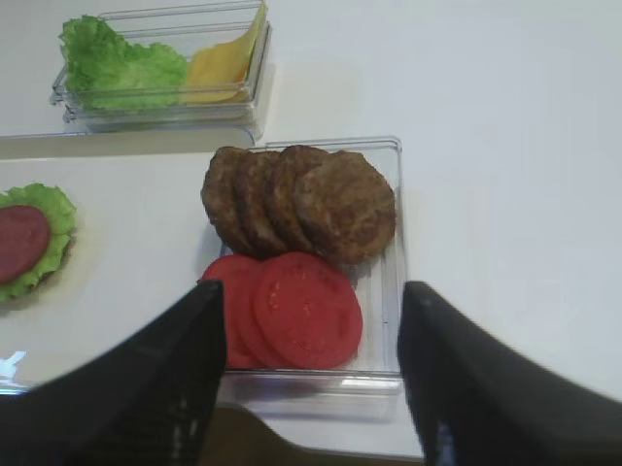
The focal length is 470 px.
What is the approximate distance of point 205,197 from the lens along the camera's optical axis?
33.9 cm

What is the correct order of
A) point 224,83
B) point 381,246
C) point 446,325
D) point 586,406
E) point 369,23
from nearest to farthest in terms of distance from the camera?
point 586,406 → point 446,325 → point 381,246 → point 224,83 → point 369,23

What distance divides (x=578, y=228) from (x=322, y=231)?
0.200 meters

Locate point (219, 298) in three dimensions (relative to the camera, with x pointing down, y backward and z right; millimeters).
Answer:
(19, -113, -22)

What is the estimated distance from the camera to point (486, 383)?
2.80 inches

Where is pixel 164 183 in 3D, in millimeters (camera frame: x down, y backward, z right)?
(-34, -455, -143)

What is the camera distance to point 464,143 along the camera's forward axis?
1.421ft

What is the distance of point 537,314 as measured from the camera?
0.334m

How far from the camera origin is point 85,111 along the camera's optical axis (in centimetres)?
46.6

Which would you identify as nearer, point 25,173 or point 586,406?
point 586,406

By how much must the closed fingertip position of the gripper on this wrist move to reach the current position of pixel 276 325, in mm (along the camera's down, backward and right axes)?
(45, -186, -24)

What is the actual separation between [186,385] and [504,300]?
0.986ft

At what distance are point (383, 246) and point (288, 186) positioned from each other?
0.086 m

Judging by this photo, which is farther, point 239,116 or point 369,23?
point 369,23

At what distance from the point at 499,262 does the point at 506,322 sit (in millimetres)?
48

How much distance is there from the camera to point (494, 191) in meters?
0.398

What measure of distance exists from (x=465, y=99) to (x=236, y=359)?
329 mm

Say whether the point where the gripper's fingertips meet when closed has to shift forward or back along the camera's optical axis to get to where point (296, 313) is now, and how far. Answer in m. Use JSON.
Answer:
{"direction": "forward", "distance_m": 0.198}

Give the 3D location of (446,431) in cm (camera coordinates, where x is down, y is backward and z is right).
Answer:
(3.8, -8.5, 2.4)

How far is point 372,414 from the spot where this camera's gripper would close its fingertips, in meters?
0.219

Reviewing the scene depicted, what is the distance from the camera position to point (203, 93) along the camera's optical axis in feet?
1.466

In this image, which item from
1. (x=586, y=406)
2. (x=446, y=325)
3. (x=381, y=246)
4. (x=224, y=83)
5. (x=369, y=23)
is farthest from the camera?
(x=369, y=23)

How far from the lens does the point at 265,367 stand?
301 mm

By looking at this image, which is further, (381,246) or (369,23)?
(369,23)

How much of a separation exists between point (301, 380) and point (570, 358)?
0.581 feet

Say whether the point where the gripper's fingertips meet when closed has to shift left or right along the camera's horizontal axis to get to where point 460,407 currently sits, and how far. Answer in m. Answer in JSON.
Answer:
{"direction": "right", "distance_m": 0.024}

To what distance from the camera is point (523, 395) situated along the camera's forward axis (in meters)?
0.067
